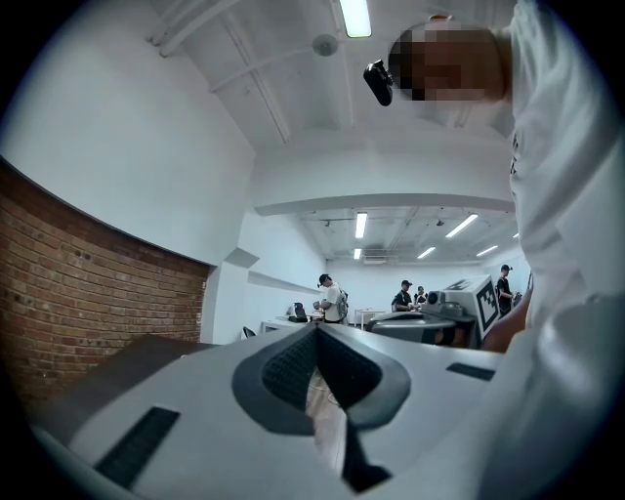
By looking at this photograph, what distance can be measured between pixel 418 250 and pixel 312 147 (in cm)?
455.8

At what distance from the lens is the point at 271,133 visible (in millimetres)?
1562

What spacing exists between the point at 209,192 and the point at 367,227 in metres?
3.243

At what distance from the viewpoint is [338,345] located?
0.274 feet

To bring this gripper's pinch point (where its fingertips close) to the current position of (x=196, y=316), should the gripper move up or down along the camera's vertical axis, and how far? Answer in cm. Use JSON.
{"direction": "down", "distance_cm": 57.4}

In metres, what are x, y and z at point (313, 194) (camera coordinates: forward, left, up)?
(1.371, -0.008, 0.548)

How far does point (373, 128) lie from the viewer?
1459 mm

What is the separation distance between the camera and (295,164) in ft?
5.146

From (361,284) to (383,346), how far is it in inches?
200.11

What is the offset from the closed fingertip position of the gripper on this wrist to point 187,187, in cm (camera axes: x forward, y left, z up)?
(82.8, 104.4, 57.6)

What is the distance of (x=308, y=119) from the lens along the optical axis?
1524 mm

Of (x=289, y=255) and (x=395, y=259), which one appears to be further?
(x=395, y=259)

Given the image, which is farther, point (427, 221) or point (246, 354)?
point (427, 221)

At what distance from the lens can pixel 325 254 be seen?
5.170 meters

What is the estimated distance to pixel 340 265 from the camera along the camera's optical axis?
5117 mm

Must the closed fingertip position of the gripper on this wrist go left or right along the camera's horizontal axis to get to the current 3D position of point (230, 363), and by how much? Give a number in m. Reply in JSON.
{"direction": "left", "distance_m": 0.046}

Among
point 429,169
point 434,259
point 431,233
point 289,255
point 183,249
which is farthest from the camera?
point 434,259

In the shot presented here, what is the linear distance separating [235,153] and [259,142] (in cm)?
43.6

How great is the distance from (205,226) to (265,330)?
180.5 cm

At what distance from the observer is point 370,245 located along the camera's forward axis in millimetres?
4459

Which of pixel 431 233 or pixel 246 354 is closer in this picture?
pixel 246 354

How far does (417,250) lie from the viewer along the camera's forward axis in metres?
4.287

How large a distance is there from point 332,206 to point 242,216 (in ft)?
3.018

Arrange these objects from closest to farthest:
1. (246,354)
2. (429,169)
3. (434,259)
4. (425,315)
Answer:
1. (246,354)
2. (425,315)
3. (429,169)
4. (434,259)

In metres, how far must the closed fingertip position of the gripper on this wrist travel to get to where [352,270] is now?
5.074

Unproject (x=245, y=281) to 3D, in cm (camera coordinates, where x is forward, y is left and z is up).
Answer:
(159.5, 77.8, -35.1)

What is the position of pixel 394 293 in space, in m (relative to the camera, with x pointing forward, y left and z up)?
(4.436, -2.678, -1.397)
